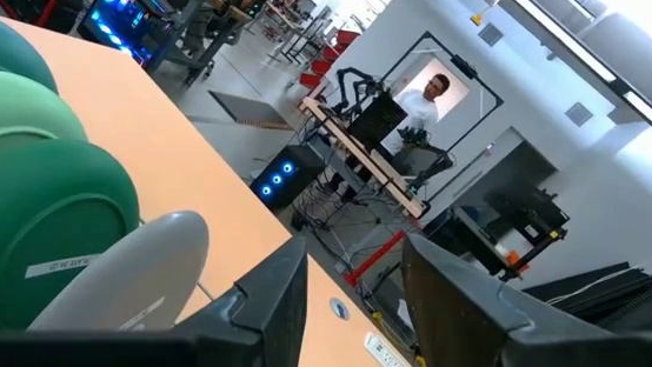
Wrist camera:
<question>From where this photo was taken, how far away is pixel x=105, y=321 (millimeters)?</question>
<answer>304 millimeters</answer>
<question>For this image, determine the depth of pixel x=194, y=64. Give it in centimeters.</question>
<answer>373.4 centimeters</answer>
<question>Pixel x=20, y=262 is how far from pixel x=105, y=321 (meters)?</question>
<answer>0.103 meters</answer>
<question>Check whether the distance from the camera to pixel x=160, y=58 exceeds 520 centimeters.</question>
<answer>no</answer>
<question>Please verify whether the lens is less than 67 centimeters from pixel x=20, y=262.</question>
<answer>yes</answer>
